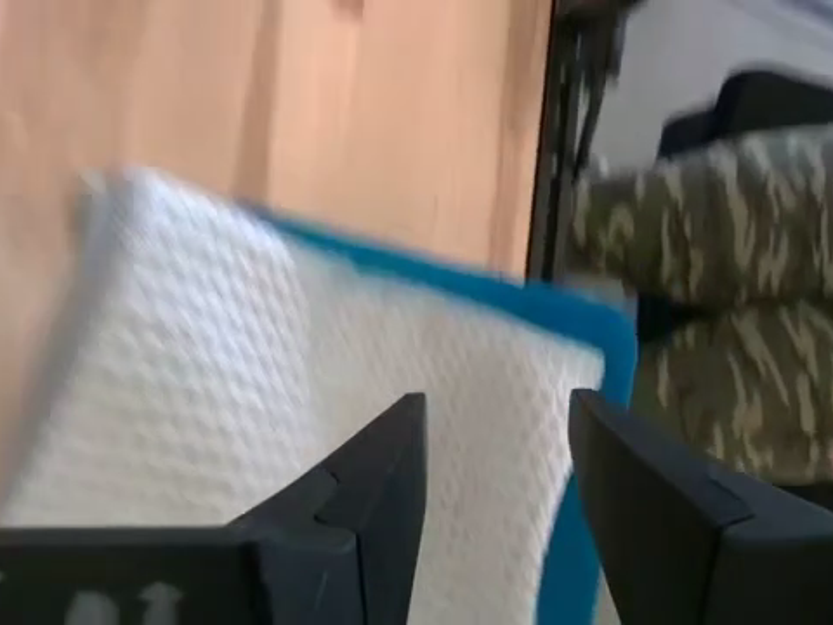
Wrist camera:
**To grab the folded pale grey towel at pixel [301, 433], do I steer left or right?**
The folded pale grey towel at pixel [301, 433] is positioned to the gripper's left.

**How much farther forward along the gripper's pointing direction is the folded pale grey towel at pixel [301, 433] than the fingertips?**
Ignoring sideways offset, the folded pale grey towel at pixel [301, 433] is ahead of the fingertips along the tool axis by 59 mm.

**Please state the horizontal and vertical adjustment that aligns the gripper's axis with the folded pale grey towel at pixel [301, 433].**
Aligning the claw with the folded pale grey towel at pixel [301, 433] in the tool frame takes 56 mm left and 40 mm down.

